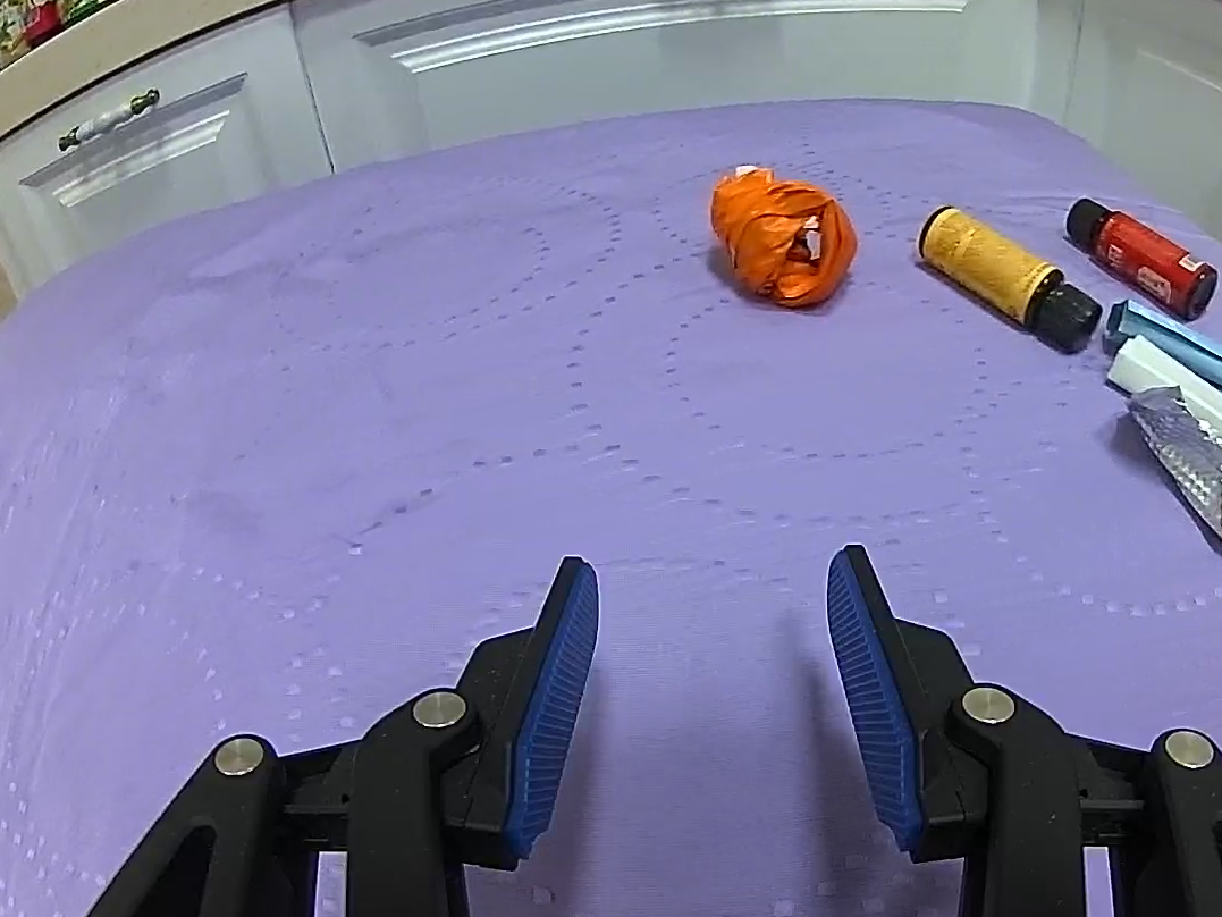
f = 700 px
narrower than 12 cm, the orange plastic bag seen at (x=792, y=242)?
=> Yes
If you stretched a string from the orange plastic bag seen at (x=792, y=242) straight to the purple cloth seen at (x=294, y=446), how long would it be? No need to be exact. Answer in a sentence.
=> The straight-line distance between the orange plastic bag seen at (x=792, y=242) and the purple cloth seen at (x=294, y=446) is 18 cm.
